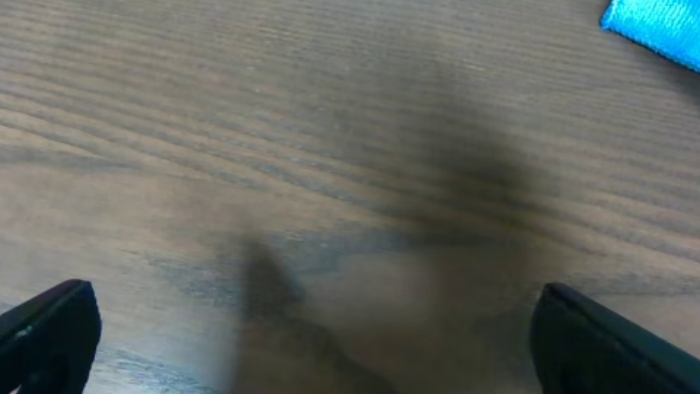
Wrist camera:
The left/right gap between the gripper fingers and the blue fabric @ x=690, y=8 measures 18.3 centimeters to the right.
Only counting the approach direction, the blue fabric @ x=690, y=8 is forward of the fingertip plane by 15.8 centimeters.
